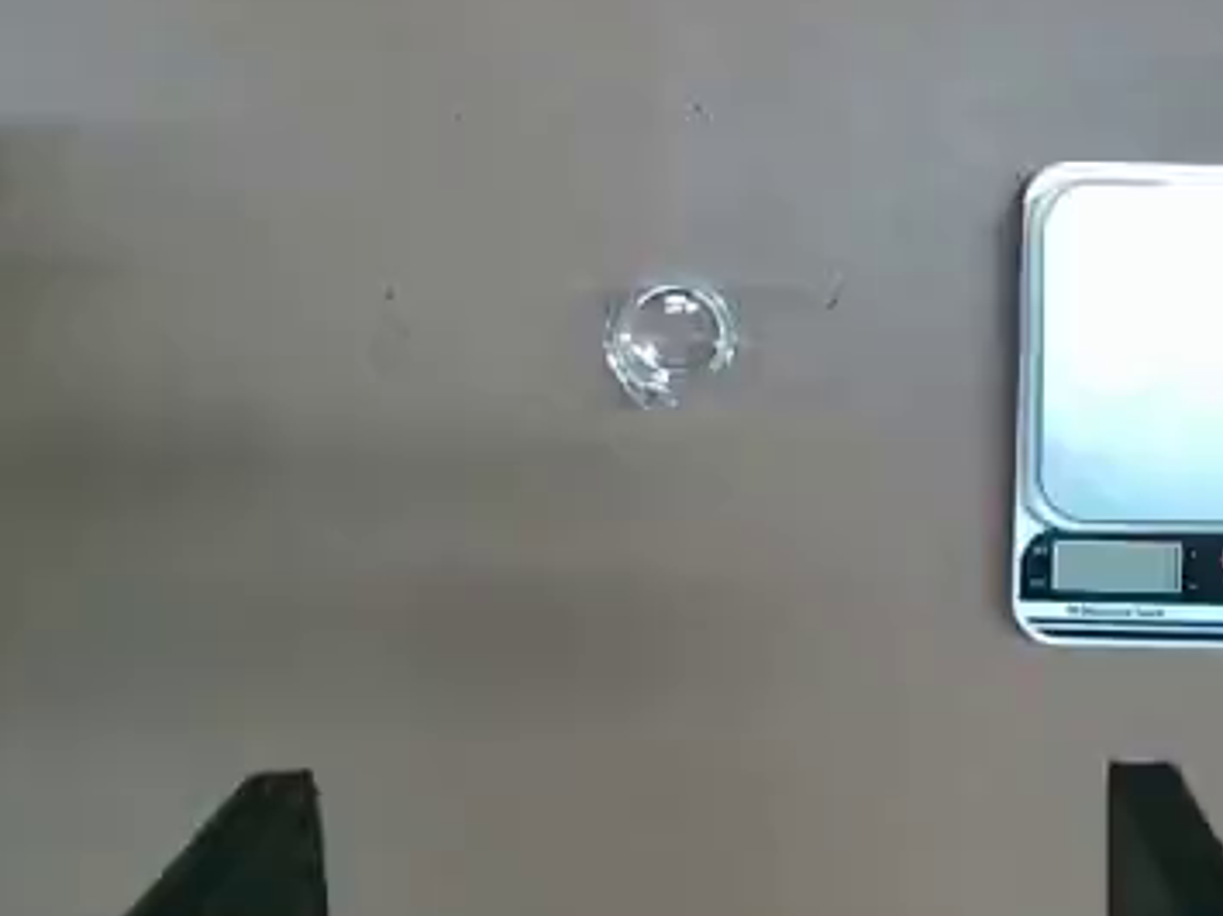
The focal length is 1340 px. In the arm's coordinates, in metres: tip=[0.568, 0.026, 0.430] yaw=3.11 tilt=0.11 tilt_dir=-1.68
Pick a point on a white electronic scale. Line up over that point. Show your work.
White electronic scale: pixel (1193, 397)
Going straight down, the gripper lands at: (776, 427)
Gap right in the picture ≈ 0.172 m
Gap up in the picture ≈ 0.013 m
Picture right, in the arm's axes = (cos(yaw), sin(yaw)) = (cos(3.11), sin(3.11)) = (-1.000, 0.032)
Picture up, in the arm's axes = (-sin(yaw), cos(yaw)) = (-0.032, -1.000)
Move = gap right × picture right + gap up × picture up = 0.172 × (-1.000, 0.032) + 0.013 × (-0.032, -1.000) = (-0.172, -0.007) m
New position = tip + move = (0.568, 0.026) + (-0.172, -0.007) = (0.396, 0.019) m
Length of the move = √((-0.172)² + (-0.007)²) = 0.172 m
Already lined up (within 0.02 m)? 0.172 ≥ 0.02, so no
